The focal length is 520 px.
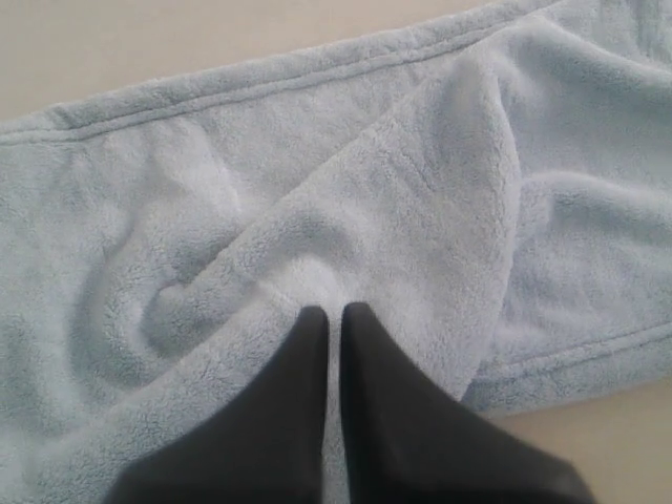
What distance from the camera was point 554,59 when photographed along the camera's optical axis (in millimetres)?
276

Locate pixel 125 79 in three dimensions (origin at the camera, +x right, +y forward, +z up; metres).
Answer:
(-0.121, 0.302, 0.086)

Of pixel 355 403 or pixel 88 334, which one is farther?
pixel 88 334

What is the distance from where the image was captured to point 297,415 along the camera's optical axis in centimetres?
7.1

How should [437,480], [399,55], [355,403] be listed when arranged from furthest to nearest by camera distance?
[399,55]
[355,403]
[437,480]

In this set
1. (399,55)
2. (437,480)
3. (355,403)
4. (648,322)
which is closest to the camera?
(437,480)

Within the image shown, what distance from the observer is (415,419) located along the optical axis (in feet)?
0.228

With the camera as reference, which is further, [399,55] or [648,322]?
[399,55]

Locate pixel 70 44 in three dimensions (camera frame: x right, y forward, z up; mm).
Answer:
(-156, 309, 109)

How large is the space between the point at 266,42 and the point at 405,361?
268mm

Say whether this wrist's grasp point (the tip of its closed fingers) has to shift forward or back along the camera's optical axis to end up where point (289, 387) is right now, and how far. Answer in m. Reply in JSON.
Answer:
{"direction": "back", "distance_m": 0.040}

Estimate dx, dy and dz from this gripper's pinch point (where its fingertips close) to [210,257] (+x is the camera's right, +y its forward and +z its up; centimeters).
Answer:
(-6.4, 14.1, 1.7)

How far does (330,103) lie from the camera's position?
11.56 inches

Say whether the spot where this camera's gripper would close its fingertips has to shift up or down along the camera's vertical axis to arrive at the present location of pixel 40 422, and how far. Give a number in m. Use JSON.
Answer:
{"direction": "down", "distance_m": 0.055}

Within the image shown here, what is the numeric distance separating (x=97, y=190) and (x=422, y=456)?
25.6cm

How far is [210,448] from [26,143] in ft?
0.896

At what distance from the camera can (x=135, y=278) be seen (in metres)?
0.257

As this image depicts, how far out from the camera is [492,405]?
0.763 feet

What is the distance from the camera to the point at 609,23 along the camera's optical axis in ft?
0.969

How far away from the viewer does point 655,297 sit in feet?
0.805

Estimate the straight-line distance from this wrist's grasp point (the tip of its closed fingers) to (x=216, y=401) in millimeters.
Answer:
119

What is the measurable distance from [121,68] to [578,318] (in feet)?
0.919

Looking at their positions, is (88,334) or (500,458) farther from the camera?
(88,334)

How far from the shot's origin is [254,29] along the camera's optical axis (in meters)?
0.317

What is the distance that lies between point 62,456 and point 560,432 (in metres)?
0.219

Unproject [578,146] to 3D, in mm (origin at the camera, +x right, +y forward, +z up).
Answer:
(128, 273, 43)

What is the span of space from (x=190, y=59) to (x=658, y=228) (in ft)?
0.879
